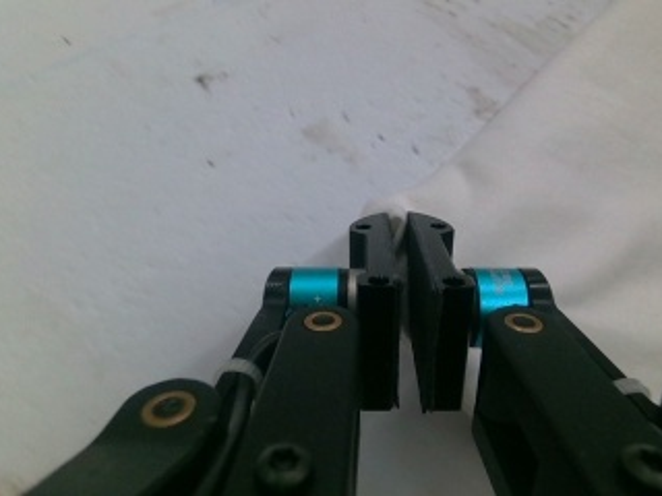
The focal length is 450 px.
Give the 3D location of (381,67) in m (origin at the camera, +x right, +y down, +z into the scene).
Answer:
(0.023, -0.080, 0.196)

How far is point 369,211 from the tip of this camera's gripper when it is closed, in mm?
42

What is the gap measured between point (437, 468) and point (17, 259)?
129 millimetres

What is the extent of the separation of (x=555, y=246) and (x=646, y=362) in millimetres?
44

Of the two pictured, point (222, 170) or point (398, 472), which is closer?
point (398, 472)

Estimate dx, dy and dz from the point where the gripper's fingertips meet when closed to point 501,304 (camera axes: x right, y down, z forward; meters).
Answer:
(0.015, 0.003, -0.031)

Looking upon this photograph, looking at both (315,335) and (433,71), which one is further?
(433,71)

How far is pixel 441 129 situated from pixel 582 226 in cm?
6.5

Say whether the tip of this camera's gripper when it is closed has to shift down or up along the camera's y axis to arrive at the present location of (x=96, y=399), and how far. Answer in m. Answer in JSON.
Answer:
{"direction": "down", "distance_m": 0.030}

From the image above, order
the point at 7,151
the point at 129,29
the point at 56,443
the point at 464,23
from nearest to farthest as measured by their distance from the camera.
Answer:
the point at 56,443 → the point at 7,151 → the point at 129,29 → the point at 464,23

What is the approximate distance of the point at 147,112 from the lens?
0.169 m

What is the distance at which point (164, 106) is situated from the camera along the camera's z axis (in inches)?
6.77

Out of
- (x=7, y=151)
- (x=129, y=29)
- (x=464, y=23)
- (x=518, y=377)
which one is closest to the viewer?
(x=518, y=377)

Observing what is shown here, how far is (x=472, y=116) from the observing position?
7.22 inches

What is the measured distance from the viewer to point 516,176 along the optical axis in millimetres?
164

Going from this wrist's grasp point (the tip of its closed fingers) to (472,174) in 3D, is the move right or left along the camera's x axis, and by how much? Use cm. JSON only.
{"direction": "right", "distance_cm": 3.6}

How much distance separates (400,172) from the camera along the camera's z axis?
0.539 ft

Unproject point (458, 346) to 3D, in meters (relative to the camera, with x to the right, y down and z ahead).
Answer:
(0.024, 0.018, 0.083)

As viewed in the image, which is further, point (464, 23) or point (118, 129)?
point (464, 23)

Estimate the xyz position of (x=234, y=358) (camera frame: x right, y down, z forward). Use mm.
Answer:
(-15, 18, 74)

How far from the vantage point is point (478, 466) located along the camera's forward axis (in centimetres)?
11.2

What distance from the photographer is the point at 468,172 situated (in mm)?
166

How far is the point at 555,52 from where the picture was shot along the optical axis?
0.214m

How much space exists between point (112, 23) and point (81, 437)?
169 millimetres

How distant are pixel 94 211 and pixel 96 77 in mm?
66

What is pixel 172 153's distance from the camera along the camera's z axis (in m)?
0.160

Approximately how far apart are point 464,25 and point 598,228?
0.126 m
